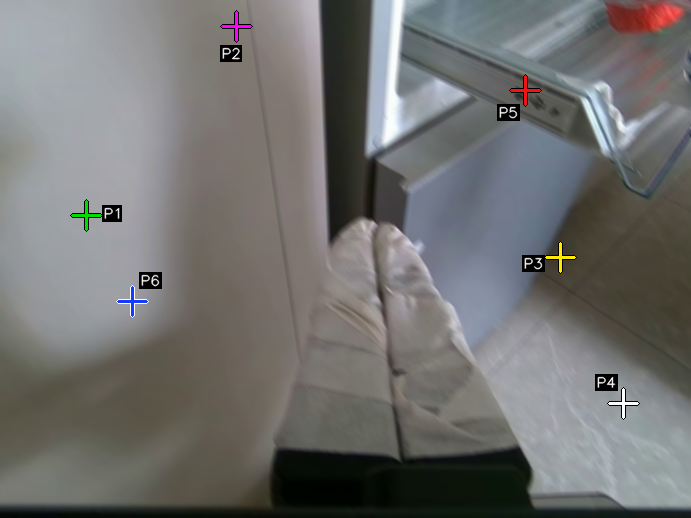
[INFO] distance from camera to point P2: 324mm.
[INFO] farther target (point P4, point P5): Point P4.
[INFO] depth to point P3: 1429mm.
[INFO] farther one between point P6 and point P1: Point P6.
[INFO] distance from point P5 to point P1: 365mm.
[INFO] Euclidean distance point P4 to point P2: 1229mm.
